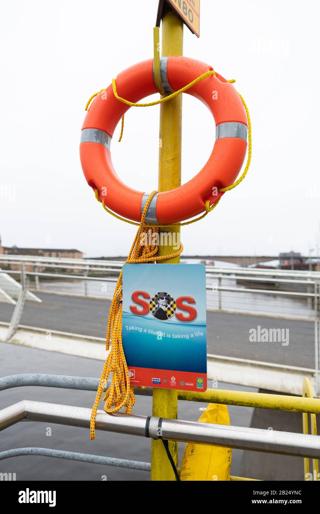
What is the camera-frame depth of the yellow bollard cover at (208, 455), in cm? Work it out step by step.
Opposite edges: (210, 403), (206, 480)
True size across the line of sight: about 33.7 cm
Apparent size = sqrt((210 - 206)^2 + (480 - 403)^2) = 77 px
Focal length: about 320 px
Distance = focal length * true size / apparent size = 320 * 33.7 / 77 = 140.1 cm
